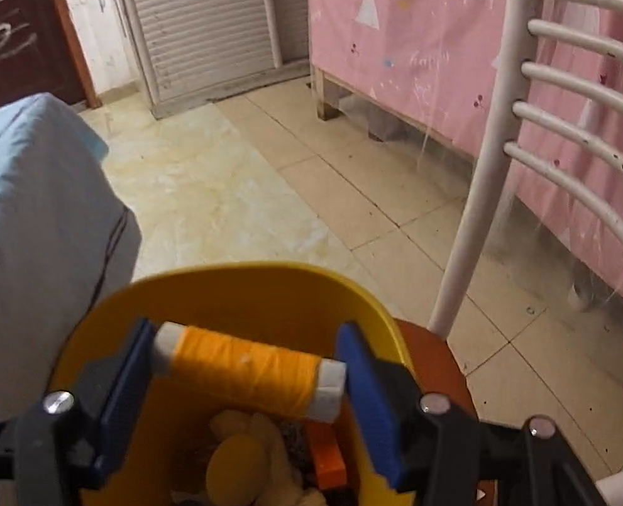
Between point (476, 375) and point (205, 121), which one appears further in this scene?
point (205, 121)

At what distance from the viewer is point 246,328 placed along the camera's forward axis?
0.29 meters

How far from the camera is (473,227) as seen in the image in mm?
358

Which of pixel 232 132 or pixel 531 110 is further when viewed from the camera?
pixel 232 132

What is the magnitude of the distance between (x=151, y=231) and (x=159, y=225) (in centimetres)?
3.6

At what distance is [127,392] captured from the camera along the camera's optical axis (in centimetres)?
8.0

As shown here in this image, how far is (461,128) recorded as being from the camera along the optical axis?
1008 millimetres

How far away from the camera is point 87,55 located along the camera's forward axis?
187.6 cm

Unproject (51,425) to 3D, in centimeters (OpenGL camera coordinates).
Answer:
(-4.9, -3.5, -5.8)

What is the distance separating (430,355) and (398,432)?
0.34 metres

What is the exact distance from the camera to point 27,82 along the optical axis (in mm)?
1771

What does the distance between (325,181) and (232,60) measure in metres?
1.00

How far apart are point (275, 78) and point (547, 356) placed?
1885mm

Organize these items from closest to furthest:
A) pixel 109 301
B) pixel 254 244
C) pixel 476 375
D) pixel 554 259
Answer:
pixel 109 301 < pixel 476 375 < pixel 554 259 < pixel 254 244

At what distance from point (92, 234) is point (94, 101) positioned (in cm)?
235.3

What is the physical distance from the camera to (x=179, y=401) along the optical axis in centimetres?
32.7

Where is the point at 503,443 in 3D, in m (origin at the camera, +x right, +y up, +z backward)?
(0.044, -0.042, -0.071)

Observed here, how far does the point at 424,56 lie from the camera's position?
3.386 ft

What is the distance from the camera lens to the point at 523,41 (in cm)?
23.8

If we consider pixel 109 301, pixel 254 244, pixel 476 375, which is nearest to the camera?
pixel 109 301

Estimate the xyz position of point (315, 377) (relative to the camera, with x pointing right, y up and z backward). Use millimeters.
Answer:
(2, -35, -104)

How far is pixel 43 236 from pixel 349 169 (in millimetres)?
1306

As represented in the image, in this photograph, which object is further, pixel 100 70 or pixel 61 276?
pixel 100 70
